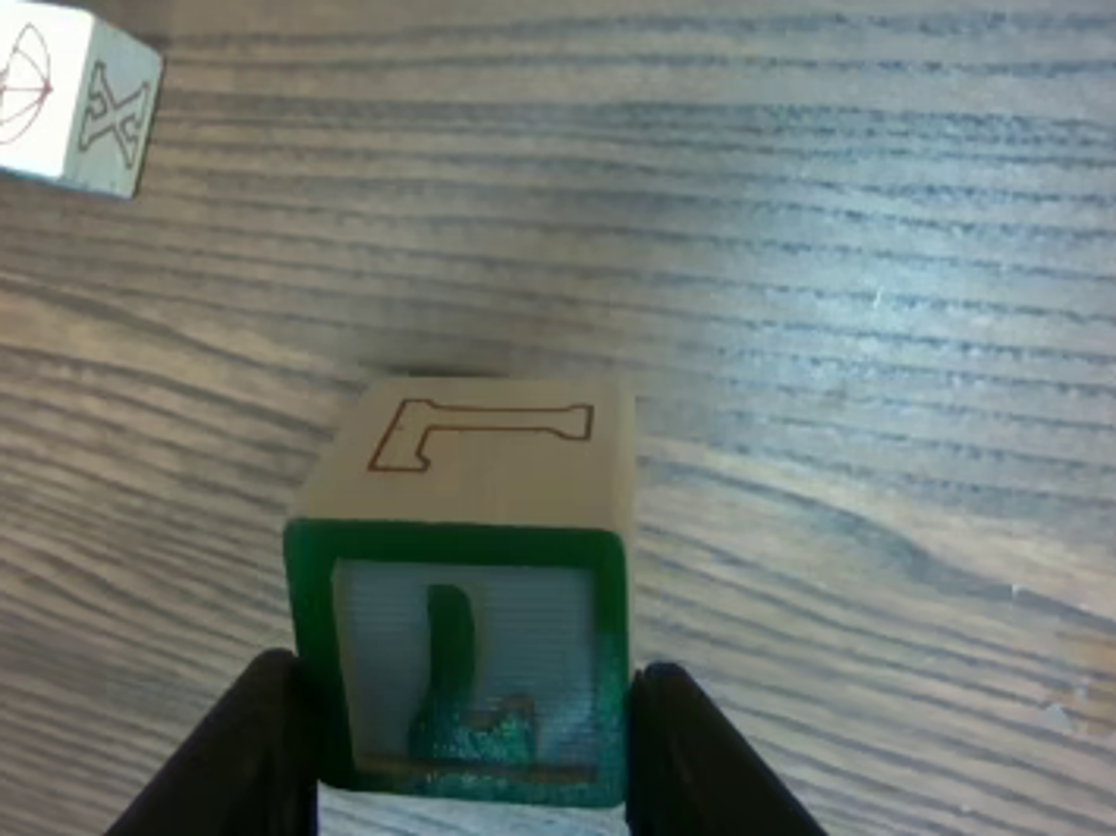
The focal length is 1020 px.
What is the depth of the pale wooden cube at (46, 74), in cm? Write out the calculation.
Real size: about 3.0 cm
Edges: (24, 173), (61, 8)
Apparent size = sqrt((61 - 24)^2 + (173 - 8)^2) = 169 px
Depth = focal length * real size / apparent size = 1020 * 3.0 / 169 = 18.1 cm
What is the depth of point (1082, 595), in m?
0.186
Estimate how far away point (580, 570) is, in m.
0.085
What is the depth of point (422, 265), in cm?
20.3
